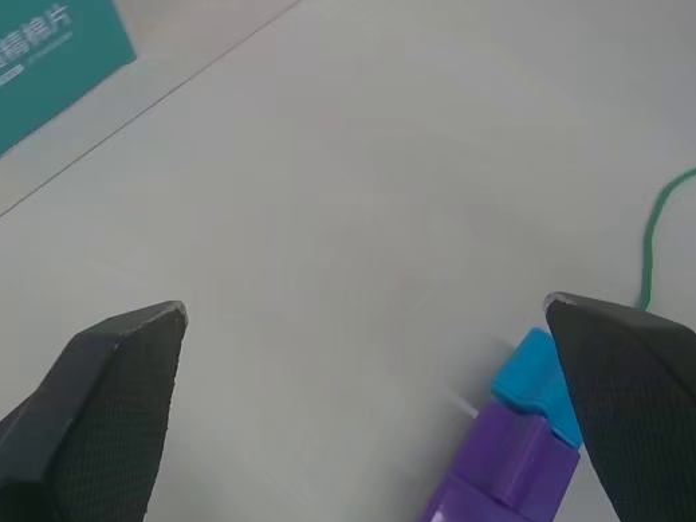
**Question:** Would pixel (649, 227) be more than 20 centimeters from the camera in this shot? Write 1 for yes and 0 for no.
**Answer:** 1

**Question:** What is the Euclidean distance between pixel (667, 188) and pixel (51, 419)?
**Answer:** 28.1 centimeters

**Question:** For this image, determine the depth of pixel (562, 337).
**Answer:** 10.0 centimeters

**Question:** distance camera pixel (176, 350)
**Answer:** 9.7 centimeters

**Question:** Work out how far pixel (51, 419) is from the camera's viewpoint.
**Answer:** 5.9 centimeters

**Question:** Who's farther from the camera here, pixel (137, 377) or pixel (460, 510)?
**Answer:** pixel (460, 510)

